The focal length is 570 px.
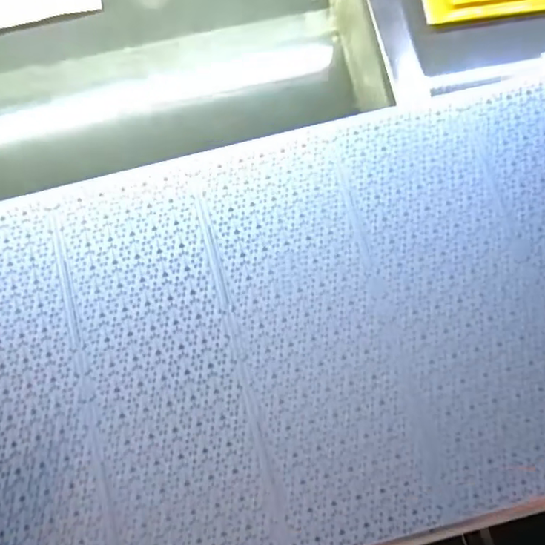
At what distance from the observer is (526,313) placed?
1.492 feet

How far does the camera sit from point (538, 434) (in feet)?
1.40

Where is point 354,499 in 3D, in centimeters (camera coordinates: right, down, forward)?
(6.2, 17.1, 41.4)

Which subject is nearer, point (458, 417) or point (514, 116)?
point (458, 417)

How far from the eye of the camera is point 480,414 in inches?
16.94

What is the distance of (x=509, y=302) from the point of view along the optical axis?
1.500 ft

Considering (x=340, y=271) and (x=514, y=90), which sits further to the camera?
(x=514, y=90)

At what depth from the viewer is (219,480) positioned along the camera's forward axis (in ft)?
1.37

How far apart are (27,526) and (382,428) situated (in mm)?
276

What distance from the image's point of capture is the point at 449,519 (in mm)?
408

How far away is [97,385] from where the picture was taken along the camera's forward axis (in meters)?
0.44

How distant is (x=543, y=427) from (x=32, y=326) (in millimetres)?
408

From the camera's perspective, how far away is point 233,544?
40.4 centimetres

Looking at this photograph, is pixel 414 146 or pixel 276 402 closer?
pixel 276 402

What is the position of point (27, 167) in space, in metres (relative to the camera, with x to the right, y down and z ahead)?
(-0.218, -0.092, 0.510)

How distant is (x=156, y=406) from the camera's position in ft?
1.42

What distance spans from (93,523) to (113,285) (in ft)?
0.60

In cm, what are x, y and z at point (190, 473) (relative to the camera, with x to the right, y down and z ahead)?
(-6.2, 15.3, 41.9)

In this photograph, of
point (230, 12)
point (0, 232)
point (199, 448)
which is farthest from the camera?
point (230, 12)

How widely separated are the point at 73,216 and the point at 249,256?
0.501ft

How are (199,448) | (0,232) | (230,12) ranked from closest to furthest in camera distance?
(199,448) < (0,232) < (230,12)

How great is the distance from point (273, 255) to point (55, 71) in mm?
264

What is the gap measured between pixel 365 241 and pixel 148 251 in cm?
17.9
